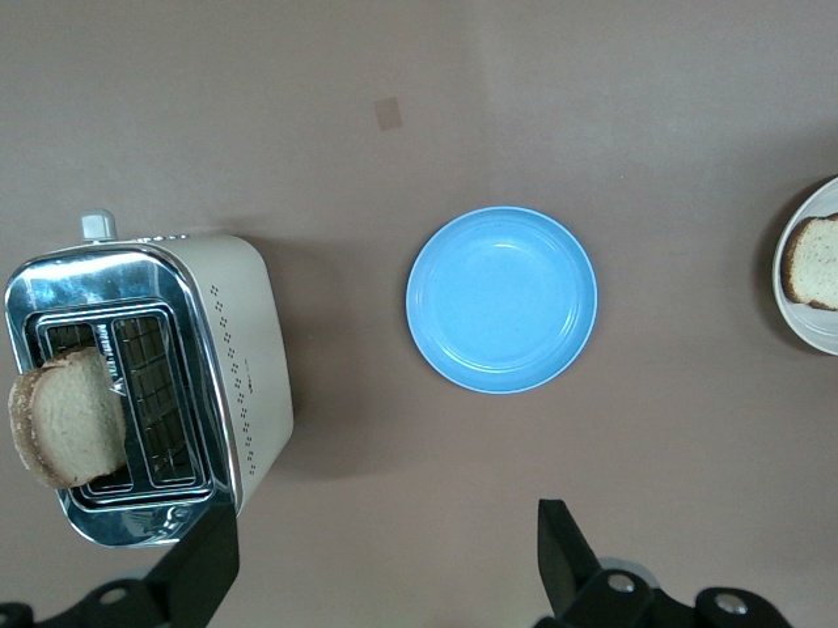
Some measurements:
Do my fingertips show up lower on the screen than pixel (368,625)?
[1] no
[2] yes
1
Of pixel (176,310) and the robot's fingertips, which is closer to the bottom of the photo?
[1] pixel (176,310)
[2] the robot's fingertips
2
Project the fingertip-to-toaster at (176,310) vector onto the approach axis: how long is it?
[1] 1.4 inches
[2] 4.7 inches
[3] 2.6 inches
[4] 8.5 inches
4
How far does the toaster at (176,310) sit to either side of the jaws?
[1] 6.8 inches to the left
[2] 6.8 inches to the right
1
